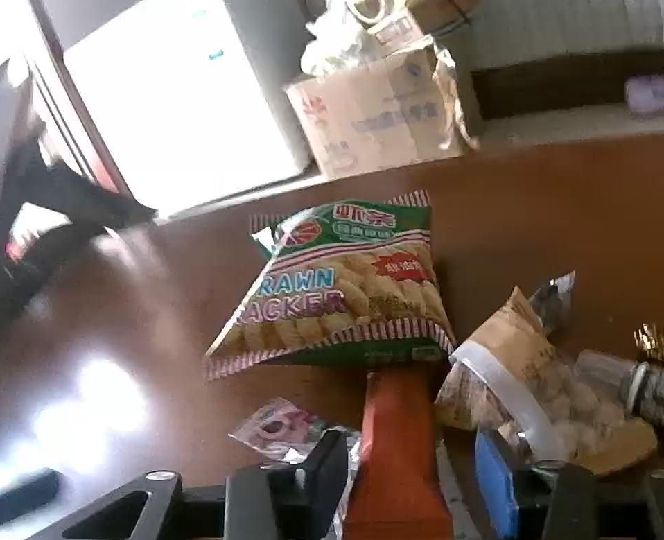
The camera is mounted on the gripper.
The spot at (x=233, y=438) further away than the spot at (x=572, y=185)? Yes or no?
No
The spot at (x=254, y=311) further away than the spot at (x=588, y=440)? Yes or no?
Yes
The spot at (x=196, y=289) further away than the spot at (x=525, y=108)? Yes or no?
No
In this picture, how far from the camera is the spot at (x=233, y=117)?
182.4 cm
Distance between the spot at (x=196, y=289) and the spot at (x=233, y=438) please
18.5 cm
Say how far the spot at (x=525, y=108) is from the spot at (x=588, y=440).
169.1 cm
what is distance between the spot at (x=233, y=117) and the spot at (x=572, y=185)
166.8 cm
